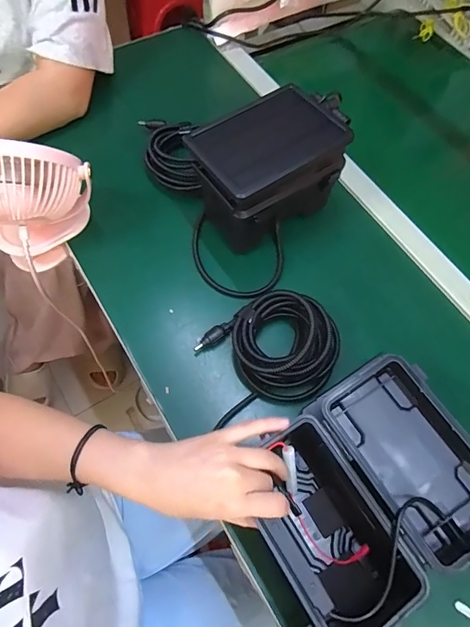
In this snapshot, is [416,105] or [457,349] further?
[416,105]

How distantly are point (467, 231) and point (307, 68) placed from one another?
531 mm

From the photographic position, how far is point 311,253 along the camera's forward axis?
55.4 cm

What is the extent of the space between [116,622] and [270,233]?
19.14 inches

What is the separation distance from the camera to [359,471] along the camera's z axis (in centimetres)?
36.6

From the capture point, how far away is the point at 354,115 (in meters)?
0.922

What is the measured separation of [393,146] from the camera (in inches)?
36.52

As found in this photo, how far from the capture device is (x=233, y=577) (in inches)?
22.29

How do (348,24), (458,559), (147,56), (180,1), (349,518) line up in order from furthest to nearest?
(180,1)
(348,24)
(147,56)
(349,518)
(458,559)

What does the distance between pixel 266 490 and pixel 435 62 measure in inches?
36.41

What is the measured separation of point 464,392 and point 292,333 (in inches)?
9.27

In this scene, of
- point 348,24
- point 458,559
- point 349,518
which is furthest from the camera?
point 348,24

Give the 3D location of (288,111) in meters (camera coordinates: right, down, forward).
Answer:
(0.063, -0.238, 0.470)

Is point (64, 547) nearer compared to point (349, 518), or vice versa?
point (64, 547)

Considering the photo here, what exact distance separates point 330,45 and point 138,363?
75.5cm

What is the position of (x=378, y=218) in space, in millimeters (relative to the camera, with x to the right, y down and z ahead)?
(200, -132, 554)

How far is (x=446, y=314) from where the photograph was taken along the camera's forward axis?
533 mm

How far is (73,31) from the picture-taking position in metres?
0.567

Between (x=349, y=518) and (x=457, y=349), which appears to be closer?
(x=349, y=518)

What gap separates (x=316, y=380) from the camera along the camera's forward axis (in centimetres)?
45.9

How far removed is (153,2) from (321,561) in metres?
1.687

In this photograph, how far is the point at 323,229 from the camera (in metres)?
0.554

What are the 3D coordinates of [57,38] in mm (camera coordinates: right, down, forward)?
(-251, -388, 563)
